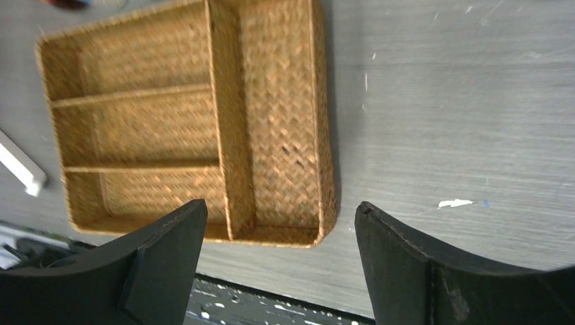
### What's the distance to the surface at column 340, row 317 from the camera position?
Approximately 0.367 m.

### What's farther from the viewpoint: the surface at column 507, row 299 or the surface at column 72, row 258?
The surface at column 72, row 258 is further away.

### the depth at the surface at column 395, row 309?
Looks like 0.095 m.

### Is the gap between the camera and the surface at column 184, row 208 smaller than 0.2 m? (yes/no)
Yes

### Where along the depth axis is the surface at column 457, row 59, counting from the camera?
Approximately 0.282 m.

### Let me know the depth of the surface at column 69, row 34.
About 0.361 m.

